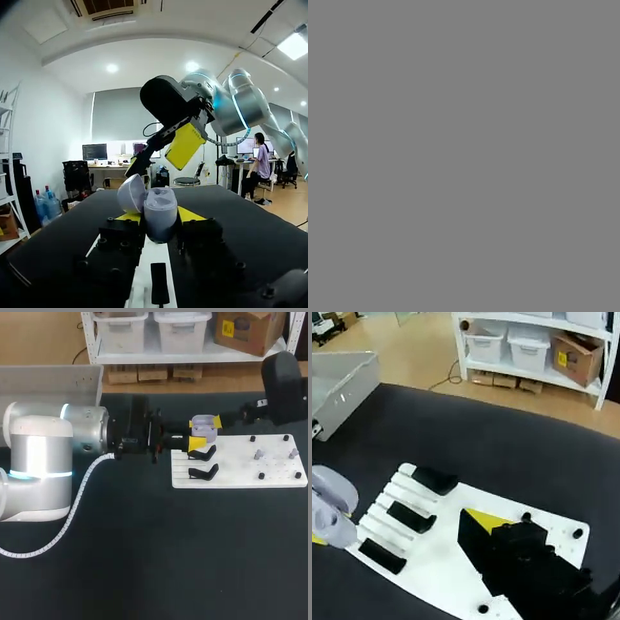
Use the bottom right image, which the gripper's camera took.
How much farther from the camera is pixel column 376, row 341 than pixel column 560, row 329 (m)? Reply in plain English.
Relative to the camera, pixel column 376, row 341 is deeper than pixel column 560, row 329 by 1.07 m.
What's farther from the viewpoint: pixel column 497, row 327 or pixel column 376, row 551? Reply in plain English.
Of the pair pixel column 497, row 327 and pixel column 376, row 551, the one farther out is pixel column 497, row 327.
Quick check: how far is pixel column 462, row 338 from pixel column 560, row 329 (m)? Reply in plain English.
As the crow flies, pixel column 462, row 338 to pixel column 560, row 329 is 0.77 m.
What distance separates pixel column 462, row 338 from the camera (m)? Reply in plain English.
The picture puts pixel column 462, row 338 at a depth of 1.45 m.
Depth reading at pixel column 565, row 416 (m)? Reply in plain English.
Pixel column 565, row 416 appears at a camera distance of 1.46 m.
